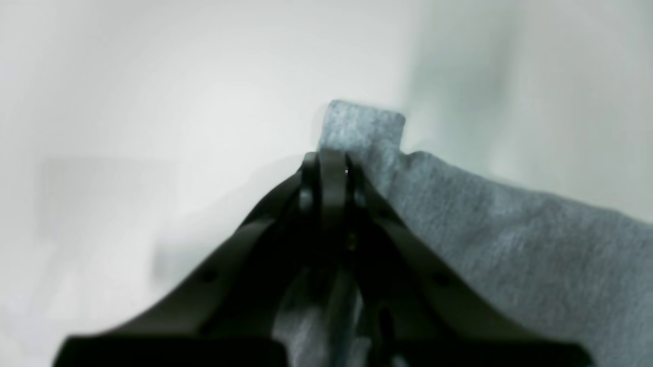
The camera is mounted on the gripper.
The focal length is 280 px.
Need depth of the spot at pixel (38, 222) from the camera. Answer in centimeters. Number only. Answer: 10.9
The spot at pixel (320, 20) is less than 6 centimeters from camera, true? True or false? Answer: False.
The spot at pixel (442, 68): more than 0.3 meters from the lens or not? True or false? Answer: False.
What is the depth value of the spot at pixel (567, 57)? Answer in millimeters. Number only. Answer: 142
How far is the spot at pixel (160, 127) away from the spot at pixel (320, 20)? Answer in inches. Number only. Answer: 3.3
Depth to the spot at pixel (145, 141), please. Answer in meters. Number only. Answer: 0.114
